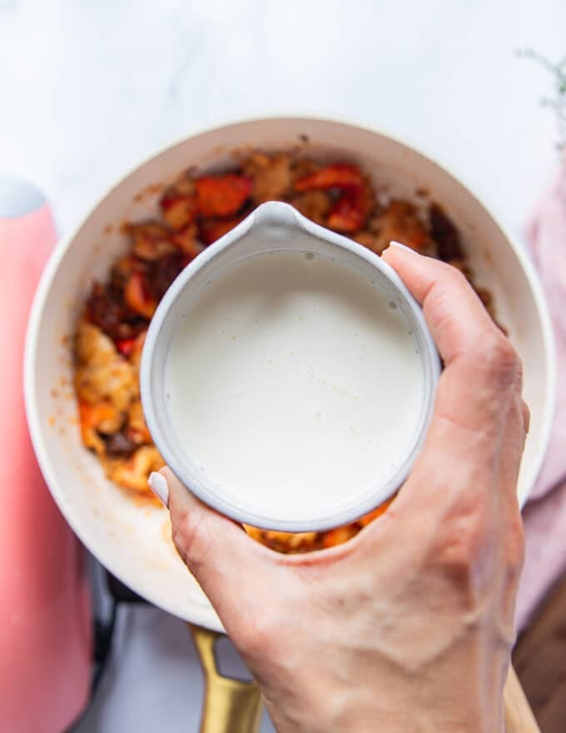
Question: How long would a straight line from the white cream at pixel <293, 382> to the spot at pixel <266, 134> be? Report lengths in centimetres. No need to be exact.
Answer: 13

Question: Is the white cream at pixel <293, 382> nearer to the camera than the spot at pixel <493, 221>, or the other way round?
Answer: white cream at pixel <293, 382>

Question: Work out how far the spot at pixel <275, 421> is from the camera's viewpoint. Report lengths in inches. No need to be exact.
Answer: 15

